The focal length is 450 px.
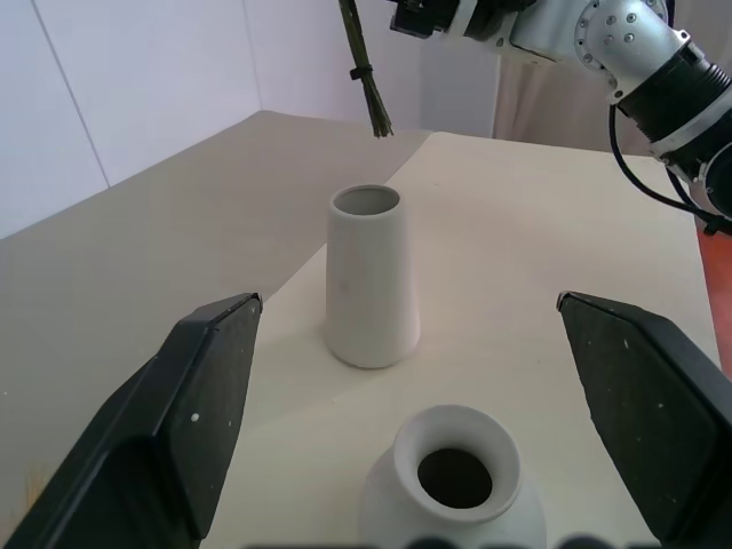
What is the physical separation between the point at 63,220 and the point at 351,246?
494 millimetres

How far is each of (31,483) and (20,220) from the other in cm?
42.3

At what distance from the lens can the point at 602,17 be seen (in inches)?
10.81

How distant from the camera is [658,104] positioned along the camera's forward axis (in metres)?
0.290

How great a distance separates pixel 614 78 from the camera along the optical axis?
0.297 meters

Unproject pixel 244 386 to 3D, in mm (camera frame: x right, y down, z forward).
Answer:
(-25, 23, 93)

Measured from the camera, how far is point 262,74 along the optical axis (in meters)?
0.862

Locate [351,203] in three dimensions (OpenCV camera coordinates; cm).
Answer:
(-1.1, -5.4, 33.4)

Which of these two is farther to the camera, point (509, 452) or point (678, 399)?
point (509, 452)

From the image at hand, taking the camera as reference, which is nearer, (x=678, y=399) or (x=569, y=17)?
(x=678, y=399)

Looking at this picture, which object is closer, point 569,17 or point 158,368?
point 158,368

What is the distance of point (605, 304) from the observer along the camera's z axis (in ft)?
0.292

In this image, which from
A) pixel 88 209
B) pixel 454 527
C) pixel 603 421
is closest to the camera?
pixel 603 421

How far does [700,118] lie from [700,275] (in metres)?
0.221

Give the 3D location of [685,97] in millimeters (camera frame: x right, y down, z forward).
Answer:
(202, -113, 282)

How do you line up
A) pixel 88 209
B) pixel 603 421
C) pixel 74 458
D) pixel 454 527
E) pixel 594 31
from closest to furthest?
1. pixel 74 458
2. pixel 603 421
3. pixel 454 527
4. pixel 594 31
5. pixel 88 209

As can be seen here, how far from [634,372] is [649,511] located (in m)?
0.022

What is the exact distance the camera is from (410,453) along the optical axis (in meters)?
0.176

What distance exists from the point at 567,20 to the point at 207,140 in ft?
2.189

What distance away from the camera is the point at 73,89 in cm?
59.5

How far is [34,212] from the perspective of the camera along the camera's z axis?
0.594 m

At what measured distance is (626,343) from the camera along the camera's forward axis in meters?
0.078
